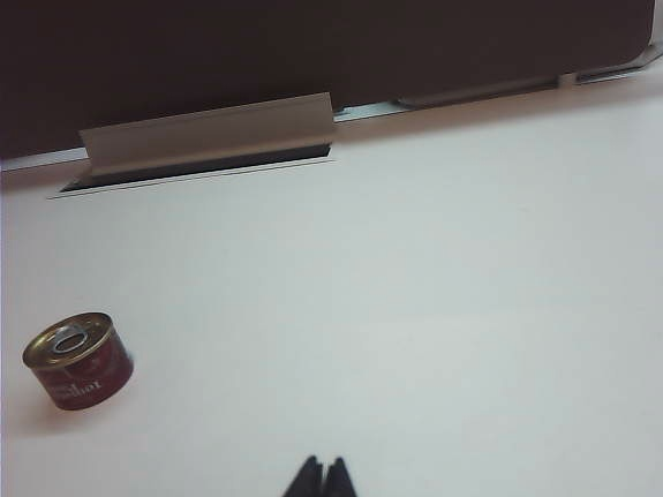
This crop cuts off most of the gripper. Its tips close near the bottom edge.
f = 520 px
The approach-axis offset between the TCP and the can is 0.18 metres.
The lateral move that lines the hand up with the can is 0.17 metres left.
